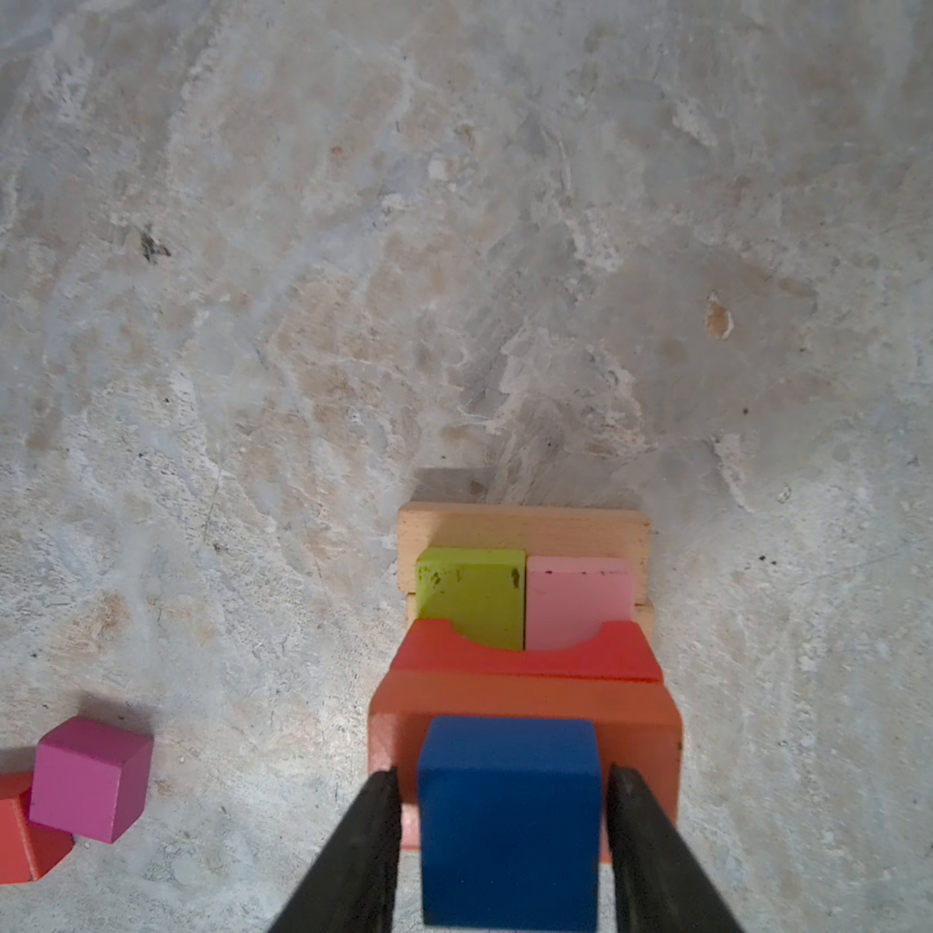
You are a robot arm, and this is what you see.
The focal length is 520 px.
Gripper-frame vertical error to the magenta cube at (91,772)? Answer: Down 0.065 m
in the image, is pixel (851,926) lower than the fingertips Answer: Yes
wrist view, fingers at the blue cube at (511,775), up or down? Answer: Up
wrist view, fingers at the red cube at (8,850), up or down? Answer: Down
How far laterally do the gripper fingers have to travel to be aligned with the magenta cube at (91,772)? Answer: Left 0.135 m
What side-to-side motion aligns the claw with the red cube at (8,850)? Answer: Left 0.170 m
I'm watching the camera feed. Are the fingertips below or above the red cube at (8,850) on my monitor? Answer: Above
